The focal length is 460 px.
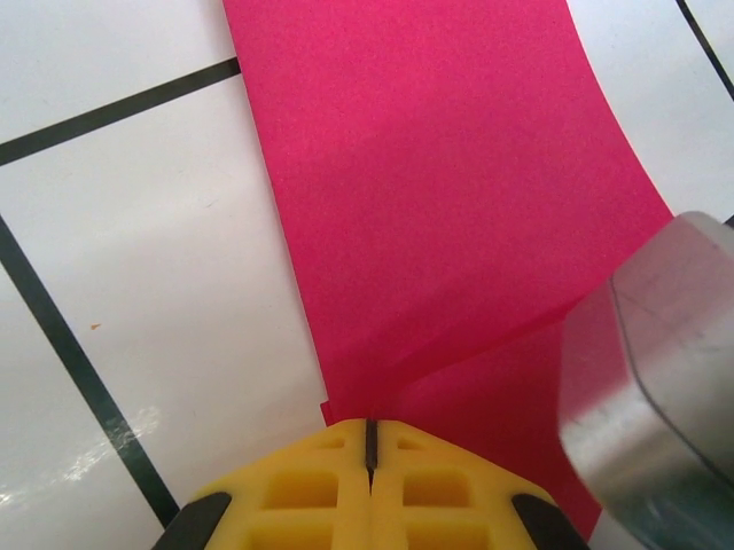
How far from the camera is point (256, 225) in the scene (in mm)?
97

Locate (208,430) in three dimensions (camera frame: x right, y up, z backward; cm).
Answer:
(-3.0, -3.0, -8.8)

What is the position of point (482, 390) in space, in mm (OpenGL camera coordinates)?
(27, -26, -104)

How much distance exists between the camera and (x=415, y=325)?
0.102m

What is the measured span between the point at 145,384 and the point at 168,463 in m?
0.016

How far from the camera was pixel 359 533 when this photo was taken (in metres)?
0.057

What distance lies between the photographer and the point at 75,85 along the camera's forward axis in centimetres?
9.0

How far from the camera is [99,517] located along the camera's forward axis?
0.264 feet

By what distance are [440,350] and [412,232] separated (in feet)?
0.091

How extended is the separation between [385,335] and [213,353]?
0.036 meters

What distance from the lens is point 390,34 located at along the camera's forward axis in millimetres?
112

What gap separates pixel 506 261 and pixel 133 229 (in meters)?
0.084

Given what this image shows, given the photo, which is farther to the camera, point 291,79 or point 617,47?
point 617,47

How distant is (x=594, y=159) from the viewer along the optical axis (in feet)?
0.411

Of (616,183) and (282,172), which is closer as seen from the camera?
(282,172)

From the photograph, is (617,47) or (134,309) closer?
(134,309)

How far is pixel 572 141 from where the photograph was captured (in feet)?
0.406

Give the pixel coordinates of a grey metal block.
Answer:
[658,391]
